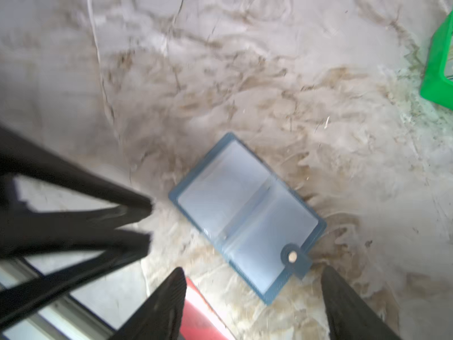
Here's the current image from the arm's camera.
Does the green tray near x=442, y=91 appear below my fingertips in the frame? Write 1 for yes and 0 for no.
0.
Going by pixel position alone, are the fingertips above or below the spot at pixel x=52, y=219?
The fingertips appear below the spot at pixel x=52, y=219 in the photo.
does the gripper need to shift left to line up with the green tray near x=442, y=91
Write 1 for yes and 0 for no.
0
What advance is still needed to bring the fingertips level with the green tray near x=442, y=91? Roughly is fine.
I'd say 8 inches.
